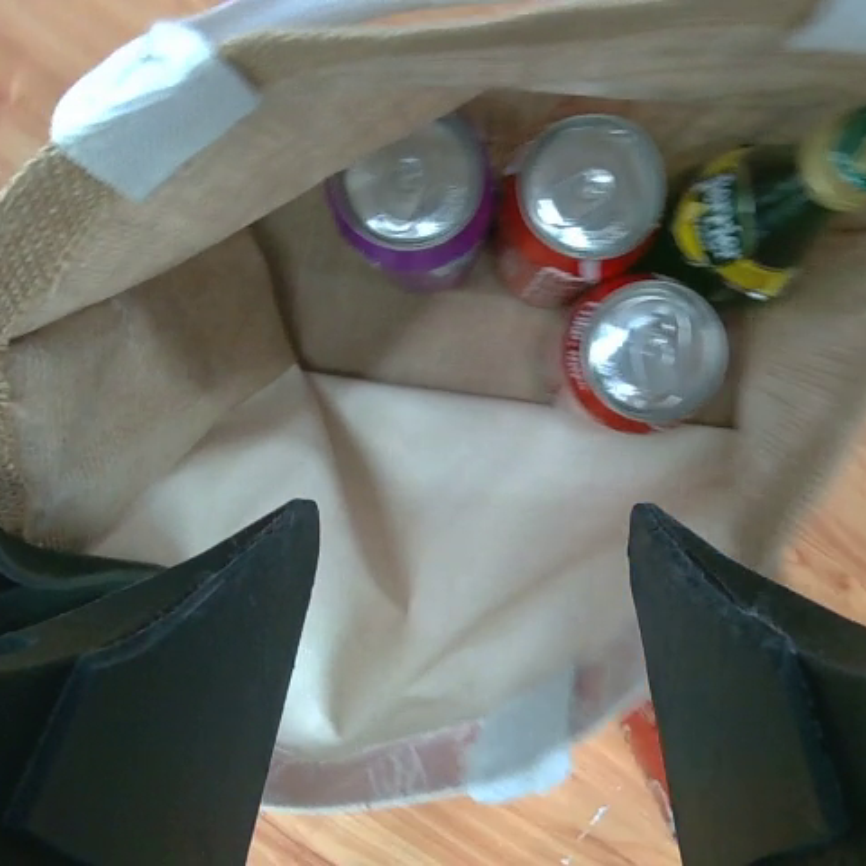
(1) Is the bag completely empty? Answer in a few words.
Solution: No, it holds drinks.
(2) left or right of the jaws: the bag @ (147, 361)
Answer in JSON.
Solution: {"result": "left"}
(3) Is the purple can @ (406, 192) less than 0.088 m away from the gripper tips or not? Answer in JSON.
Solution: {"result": false}
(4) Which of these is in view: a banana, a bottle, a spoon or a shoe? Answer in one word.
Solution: Bottle
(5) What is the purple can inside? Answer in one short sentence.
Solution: The purple can is inside the tan bag.
